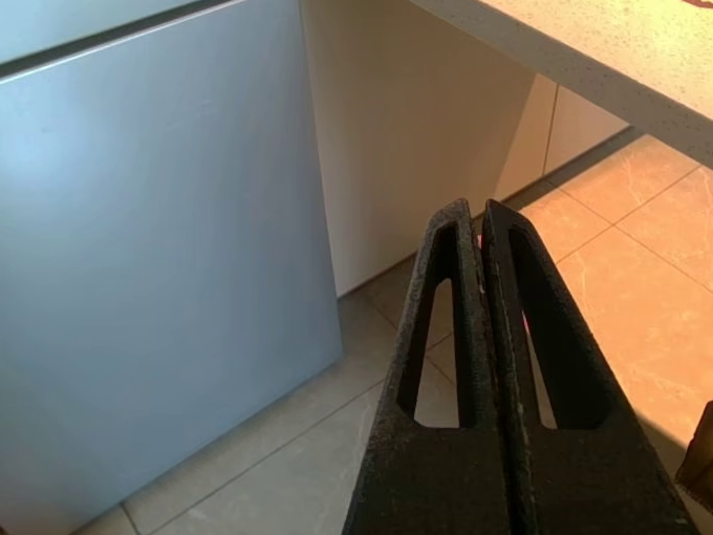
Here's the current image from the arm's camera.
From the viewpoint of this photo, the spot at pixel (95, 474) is 1.098 meters away.
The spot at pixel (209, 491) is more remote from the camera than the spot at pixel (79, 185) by 0.401 meters.
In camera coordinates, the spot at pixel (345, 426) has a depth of 1.256 meters.
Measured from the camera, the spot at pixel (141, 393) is 1.053 meters away.
